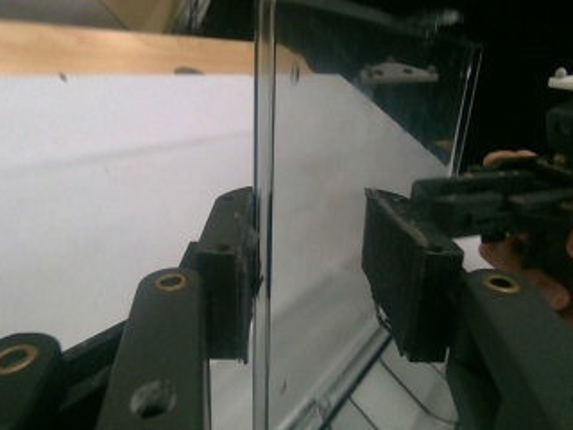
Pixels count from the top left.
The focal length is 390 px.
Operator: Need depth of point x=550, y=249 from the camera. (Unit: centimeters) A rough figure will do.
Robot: 25
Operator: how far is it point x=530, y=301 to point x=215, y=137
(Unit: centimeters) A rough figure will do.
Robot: 27
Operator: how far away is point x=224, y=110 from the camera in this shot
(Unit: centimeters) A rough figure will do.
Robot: 34
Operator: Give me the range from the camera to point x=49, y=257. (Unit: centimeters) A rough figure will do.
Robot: 17
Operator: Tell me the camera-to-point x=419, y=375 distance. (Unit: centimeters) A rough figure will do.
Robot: 23
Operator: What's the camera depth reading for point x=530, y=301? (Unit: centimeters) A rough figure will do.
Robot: 7
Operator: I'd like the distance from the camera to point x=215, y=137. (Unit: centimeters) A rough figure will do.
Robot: 30
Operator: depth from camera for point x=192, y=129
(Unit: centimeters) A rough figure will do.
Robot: 29
